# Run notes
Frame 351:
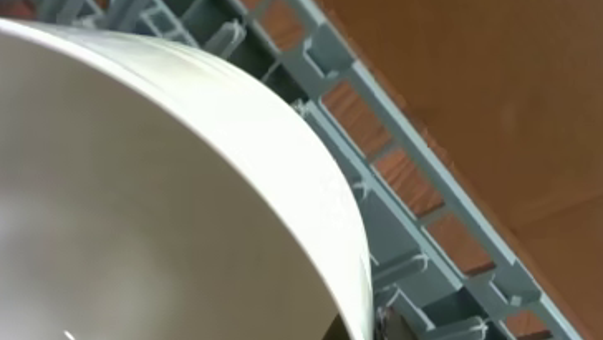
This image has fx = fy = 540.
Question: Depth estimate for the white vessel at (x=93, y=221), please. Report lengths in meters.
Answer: ~0.147 m

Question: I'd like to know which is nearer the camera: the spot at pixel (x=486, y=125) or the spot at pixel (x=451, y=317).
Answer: the spot at pixel (x=451, y=317)

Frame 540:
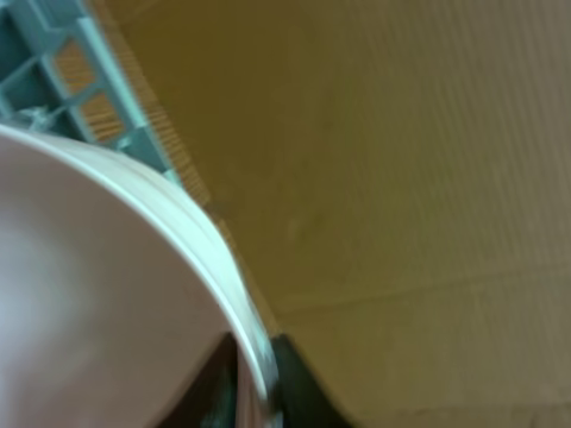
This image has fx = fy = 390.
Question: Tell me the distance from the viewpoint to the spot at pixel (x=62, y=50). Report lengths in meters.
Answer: ~0.205 m

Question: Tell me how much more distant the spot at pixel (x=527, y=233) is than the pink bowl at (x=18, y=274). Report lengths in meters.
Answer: ~0.244 m

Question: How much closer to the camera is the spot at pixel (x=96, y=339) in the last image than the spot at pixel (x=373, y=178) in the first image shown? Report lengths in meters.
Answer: 0.214 m

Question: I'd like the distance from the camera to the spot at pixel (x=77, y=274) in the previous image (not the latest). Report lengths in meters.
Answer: ~0.145 m

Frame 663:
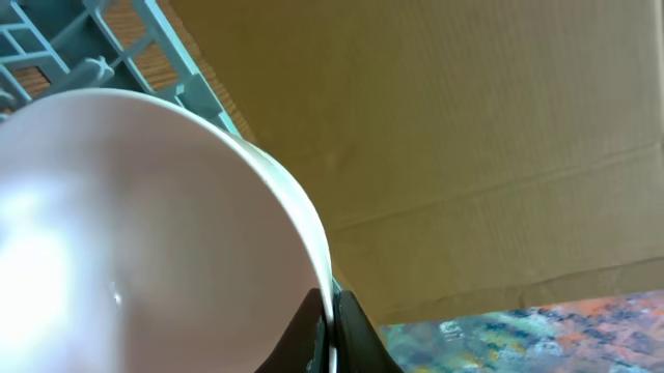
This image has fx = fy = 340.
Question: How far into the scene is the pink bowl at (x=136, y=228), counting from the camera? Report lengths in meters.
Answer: ~0.130 m

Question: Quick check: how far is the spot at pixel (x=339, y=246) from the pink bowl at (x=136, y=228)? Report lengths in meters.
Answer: ~0.389 m

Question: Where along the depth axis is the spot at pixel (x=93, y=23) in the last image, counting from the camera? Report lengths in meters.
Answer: ~0.214 m

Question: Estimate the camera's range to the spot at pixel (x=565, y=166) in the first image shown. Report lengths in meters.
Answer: ~0.460 m

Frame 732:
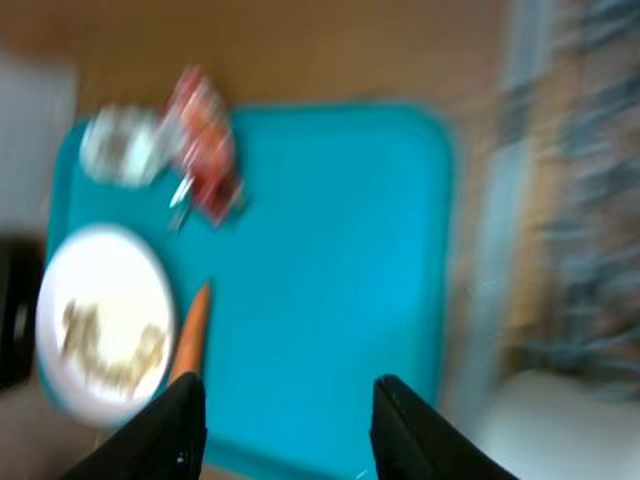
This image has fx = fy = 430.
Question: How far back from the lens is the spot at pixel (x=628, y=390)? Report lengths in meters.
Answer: ~0.272 m

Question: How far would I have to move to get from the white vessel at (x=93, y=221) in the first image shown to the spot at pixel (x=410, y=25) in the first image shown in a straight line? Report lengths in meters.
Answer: ~0.386 m

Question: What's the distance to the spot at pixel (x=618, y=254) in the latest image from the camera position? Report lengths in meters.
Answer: ~0.279 m

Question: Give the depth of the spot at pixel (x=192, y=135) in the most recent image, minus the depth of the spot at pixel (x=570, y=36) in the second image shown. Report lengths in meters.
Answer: 0.078 m

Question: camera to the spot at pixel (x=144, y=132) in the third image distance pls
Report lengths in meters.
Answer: ~0.107 m

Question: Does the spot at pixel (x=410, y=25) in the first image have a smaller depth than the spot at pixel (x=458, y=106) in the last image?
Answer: no

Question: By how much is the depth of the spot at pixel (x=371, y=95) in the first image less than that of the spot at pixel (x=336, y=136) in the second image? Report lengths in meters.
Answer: 0.057 m

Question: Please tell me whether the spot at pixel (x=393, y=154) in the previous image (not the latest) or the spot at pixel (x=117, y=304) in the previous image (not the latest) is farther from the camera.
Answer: the spot at pixel (x=393, y=154) in the previous image (not the latest)

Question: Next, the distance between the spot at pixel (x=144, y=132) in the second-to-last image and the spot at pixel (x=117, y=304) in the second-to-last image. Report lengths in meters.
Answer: ~0.072 m

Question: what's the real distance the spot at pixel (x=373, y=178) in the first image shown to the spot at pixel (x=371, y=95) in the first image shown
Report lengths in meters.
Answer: ~0.057 m

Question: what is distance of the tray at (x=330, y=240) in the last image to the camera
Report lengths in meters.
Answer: ~0.352 m

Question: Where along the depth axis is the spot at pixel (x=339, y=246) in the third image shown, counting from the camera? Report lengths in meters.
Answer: ~0.501 m

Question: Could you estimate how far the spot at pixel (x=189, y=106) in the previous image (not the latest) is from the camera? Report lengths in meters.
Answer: ~0.230 m

